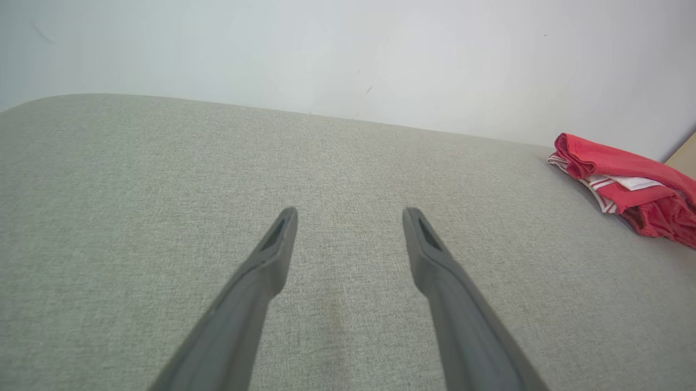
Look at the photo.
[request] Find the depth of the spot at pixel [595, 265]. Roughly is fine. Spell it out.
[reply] Ten inches
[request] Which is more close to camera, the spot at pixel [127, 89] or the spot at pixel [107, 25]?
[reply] The spot at pixel [107, 25]
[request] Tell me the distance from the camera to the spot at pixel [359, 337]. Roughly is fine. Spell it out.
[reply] Six inches
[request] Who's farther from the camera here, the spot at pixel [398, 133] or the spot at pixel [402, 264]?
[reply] The spot at pixel [398, 133]
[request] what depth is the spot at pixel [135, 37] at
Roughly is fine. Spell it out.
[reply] Seventeen inches
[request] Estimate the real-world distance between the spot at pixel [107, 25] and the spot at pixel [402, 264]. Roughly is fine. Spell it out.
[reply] Twenty-three inches
